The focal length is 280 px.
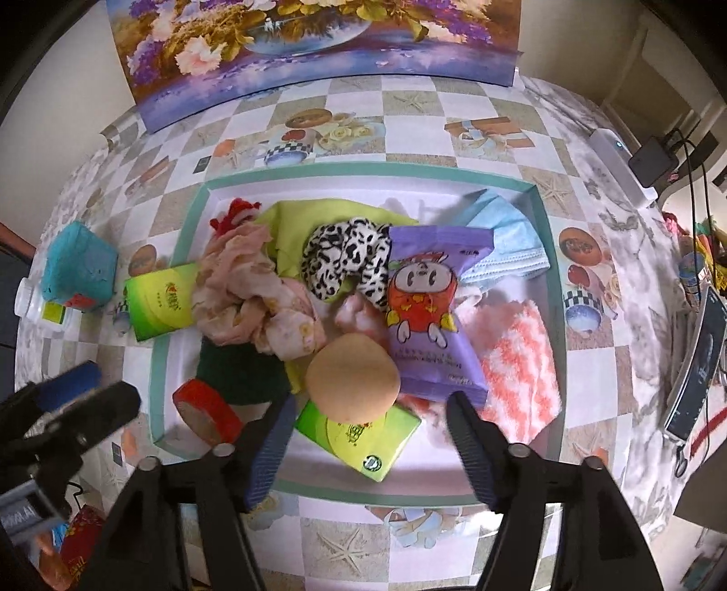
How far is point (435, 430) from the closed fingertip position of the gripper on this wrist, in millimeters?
71

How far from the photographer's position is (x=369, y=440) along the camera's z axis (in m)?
0.150

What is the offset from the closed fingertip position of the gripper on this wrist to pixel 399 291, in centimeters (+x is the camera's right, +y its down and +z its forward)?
(1.5, -5.1, 1.3)

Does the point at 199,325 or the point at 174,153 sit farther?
the point at 174,153

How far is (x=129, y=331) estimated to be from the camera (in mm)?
209

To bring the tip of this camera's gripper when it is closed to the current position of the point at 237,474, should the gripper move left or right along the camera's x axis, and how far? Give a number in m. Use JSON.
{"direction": "left", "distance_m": 0.040}

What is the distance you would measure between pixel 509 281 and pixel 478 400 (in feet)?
0.347

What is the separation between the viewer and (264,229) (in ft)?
0.491

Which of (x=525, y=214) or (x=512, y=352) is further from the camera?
(x=525, y=214)

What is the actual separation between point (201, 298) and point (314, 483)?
13.7cm

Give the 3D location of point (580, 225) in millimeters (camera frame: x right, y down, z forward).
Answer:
(204, -91, 200)

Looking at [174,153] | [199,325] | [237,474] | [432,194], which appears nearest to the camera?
[237,474]

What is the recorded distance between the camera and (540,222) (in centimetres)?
17.9

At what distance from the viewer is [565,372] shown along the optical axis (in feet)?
0.480

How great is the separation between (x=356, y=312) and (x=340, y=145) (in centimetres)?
17.5

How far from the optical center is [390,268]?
0.148 m

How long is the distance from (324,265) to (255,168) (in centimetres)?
17.5

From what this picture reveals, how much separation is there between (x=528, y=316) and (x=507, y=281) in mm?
50

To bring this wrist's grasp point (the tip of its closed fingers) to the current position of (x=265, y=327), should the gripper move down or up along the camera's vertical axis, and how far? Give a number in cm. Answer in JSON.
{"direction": "up", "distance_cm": 3.3}

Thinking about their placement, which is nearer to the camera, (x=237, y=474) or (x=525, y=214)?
(x=237, y=474)

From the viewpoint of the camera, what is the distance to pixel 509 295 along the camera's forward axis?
0.188 metres

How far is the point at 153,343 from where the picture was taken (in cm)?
16.9

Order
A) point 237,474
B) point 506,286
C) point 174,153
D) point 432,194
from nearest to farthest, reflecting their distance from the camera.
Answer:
point 237,474, point 506,286, point 432,194, point 174,153

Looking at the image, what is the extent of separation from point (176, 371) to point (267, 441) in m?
0.165

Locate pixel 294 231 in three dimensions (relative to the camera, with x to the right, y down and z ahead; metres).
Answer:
(-0.049, -0.059, 0.174)

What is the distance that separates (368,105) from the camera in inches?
9.71

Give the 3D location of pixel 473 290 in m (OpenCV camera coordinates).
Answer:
(0.065, -0.019, 0.164)
